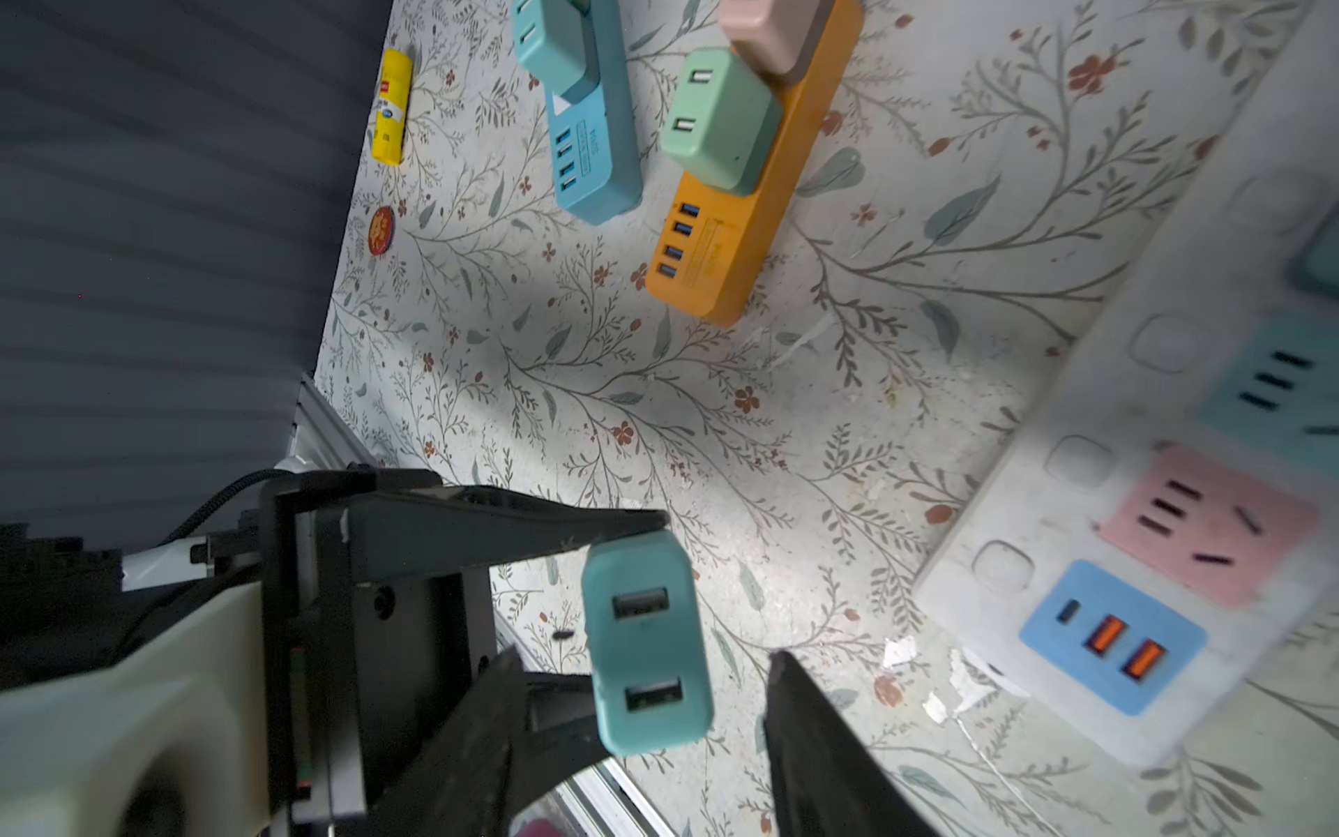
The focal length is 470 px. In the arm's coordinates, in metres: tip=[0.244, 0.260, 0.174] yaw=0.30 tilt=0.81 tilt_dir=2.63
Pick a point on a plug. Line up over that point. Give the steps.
Plug: pixel (646, 646)
Spot straight below the gripper: (662, 660)
Error right in the image ≈ -0.004 m
Error up in the image ≈ 0.002 m
Image right, in the arm's axes = (cos(yaw), sin(yaw)) = (cos(0.30), sin(0.30)) = (0.955, 0.296)
Image up, in the arm's axes = (-sin(yaw), cos(yaw)) = (-0.296, 0.955)
Move = error right · image right + error up · image up = -0.004 · (0.955, 0.296) + 0.002 · (-0.296, 0.955) = (-0.004, 0.001) m
Target = tip + move = (0.244, 0.260) + (-0.004, 0.001) = (0.240, 0.261) m
Distance to move = √((-0.004)² + 0.001²) = 0.004 m
Lined up before moving (within 0.02 m)? 0.004 < 0.02, so yes
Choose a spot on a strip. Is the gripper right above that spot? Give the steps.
Strip: pixel (1131, 506)
Spot straight below the gripper: (662, 660)
Error right in the image ≈ 0.097 m
Error up in the image ≈ 0.025 m
Image right, in the arm's axes = (cos(yaw), sin(yaw)) = (cos(0.30), sin(0.30)) = (0.955, 0.296)
Image up, in the arm's axes = (-sin(yaw), cos(yaw)) = (-0.296, 0.955)
Move = error right · image right + error up · image up = 0.097 · (0.955, 0.296) + 0.025 · (-0.296, 0.955) = (0.085, 0.053) m
Target = tip + move = (0.244, 0.260) + (0.085, 0.053) = (0.329, 0.313) m
Distance to move = √(0.085² + 0.053²) = 0.100 m
Lined up (within 0.02 m)? 0.100 ≥ 0.02, so no
